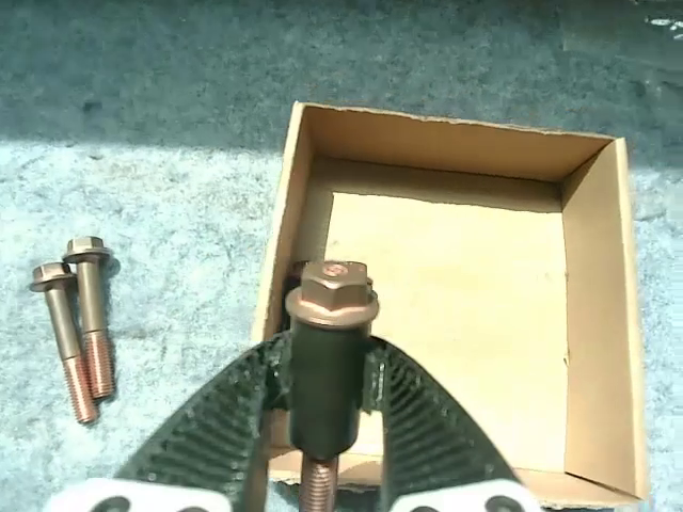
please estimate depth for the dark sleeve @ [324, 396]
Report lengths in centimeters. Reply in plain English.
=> Approximately 11.0 cm.
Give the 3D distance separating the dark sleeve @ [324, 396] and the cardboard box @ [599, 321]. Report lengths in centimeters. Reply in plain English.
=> Just about 15.5 cm.
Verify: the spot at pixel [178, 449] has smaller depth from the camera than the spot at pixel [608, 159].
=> Yep.
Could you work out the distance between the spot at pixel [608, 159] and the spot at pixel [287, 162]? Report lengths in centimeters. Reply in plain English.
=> About 14.5 cm, straight-line.
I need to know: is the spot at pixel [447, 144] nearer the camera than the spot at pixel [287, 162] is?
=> Nope.
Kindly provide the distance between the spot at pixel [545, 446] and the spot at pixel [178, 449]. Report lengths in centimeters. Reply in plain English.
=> It's about 19.4 cm.
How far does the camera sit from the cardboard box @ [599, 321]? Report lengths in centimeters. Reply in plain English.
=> Around 21.4 cm.
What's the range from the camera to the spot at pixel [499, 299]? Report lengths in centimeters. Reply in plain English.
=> About 24.4 cm.
